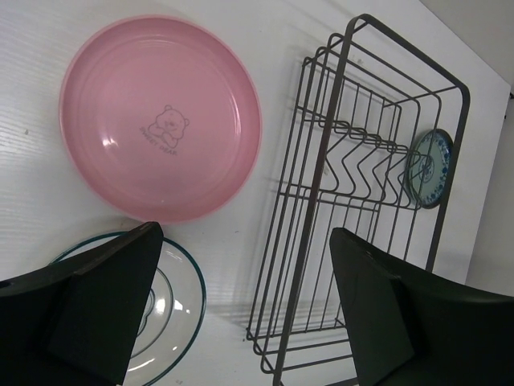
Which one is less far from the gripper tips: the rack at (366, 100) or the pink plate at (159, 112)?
the pink plate
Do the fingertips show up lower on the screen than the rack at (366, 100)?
yes
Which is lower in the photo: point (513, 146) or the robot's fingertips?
the robot's fingertips
